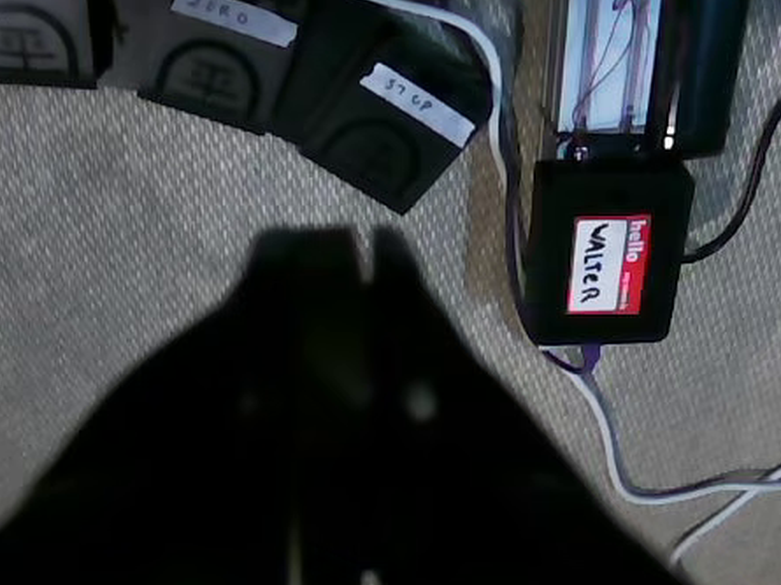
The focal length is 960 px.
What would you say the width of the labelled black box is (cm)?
9.2 cm

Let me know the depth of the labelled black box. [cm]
57.0 cm

